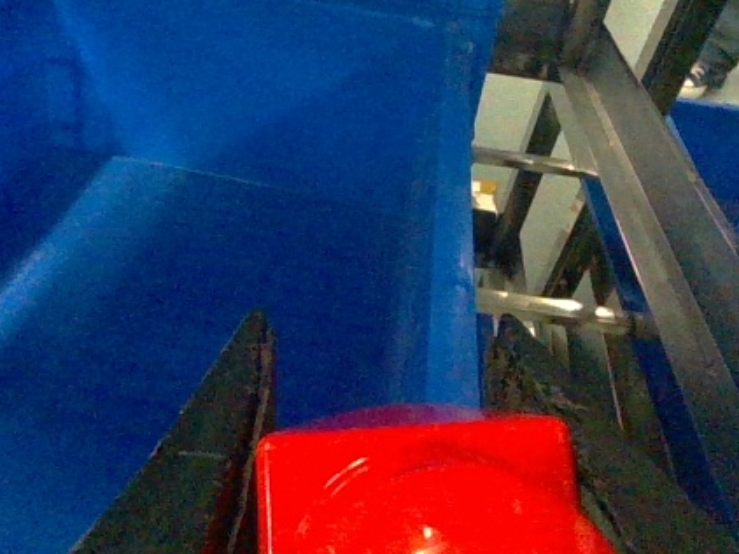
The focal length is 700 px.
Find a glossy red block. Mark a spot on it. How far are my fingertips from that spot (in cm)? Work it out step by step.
Where the fingertips would meet: at (378, 334), depth ≈ 10.1 cm
Glossy red block: at (419, 500), depth ≈ 6.4 cm
Ahead = object depth - fingertip depth = 6.4 - 10.1 = -3.7 cm
Right of the fingertips ≈ 0.0 cm
Down from the fingertips ≈ 0.7 cm
Total distance = √(ahead² + right² + down²) = √((-3.7)² + 0.0² + 0.7²) = 3.8 cm
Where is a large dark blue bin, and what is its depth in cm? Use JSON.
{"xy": [9, 262], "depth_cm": 46.1}
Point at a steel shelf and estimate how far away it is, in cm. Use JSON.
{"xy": [655, 246], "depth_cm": 56.2}
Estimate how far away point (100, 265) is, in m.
0.471
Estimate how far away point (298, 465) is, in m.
0.070
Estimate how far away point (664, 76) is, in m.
0.842
